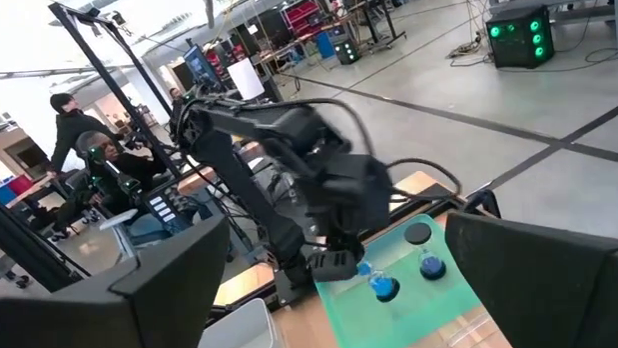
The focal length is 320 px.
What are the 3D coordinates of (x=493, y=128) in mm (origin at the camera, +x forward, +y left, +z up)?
(2424, -1397, 344)

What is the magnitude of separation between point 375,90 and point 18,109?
15.741 ft

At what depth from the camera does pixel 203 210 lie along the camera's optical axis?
2.028m

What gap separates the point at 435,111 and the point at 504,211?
1623 mm

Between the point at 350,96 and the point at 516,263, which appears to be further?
the point at 350,96

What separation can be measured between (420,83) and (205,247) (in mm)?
4222

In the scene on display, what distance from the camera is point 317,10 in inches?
206.47

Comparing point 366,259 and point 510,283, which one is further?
point 366,259

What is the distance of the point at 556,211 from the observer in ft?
5.163

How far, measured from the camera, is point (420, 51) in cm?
503.7

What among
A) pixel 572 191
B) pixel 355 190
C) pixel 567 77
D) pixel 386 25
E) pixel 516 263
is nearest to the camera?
pixel 516 263

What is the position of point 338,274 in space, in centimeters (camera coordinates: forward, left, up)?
(43.1, -4.0, -13.3)

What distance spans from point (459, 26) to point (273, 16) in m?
2.918

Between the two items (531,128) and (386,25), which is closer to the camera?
(531,128)

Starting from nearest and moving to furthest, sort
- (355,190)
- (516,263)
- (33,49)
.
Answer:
(516,263)
(355,190)
(33,49)

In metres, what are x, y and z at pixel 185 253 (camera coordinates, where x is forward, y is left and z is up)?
(0.078, 0.030, -0.019)

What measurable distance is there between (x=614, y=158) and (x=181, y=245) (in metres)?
2.294

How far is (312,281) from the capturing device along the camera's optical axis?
69.0 cm

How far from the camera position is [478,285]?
0.091 meters

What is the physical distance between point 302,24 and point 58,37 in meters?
3.393

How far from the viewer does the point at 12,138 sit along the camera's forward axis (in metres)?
4.291

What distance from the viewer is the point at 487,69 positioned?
11.057 ft

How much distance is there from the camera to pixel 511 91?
2772 mm
